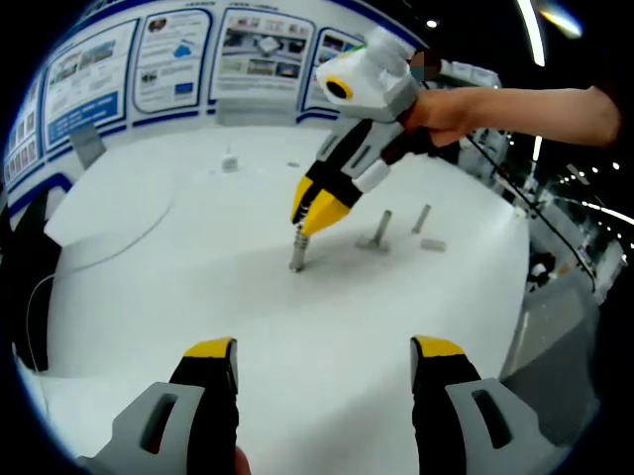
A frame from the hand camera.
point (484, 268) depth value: 33.2 cm
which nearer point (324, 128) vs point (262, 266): Point (262, 266)
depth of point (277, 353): 16.3 cm
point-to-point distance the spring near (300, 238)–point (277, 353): 11.4 cm
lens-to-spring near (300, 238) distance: 21.3 cm
